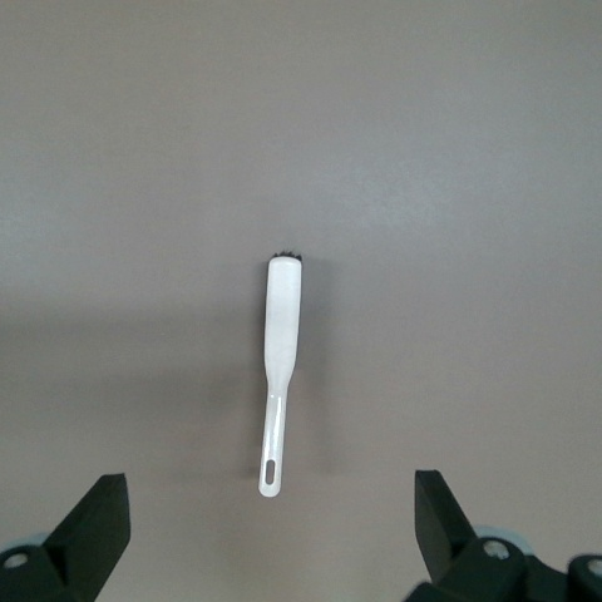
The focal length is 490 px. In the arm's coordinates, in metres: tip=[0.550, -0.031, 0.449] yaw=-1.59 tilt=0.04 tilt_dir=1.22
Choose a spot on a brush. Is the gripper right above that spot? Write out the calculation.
Brush: pixel (282, 334)
Going straight down, the gripper lands at: (306, 313)
Gap right in the picture ≈ -0.026 m
Gap up in the picture ≈ -0.017 m
Picture right, in the arm's axes = (cos(yaw), sin(yaw)) = (cos(-1.59), sin(-1.59)) = (-0.019, -1.000)
Picture up, in the arm's axes = (-sin(yaw), cos(yaw)) = (1.000, -0.019)
Move = gap right * picture right + gap up * picture up = -0.026 * (-0.019, -1.000) + (-0.017) * (1.000, -0.019) = (-0.017, 0.026) m
Target = tip + move = (0.550, -0.031) + (-0.017, 0.026) = (0.533, -0.005) m
Distance to move = sqrt((-0.017)^2 + 0.026^2) = 0.031 m
Lined up (within 0.02 m)? 0.031 >= 0.02, so no
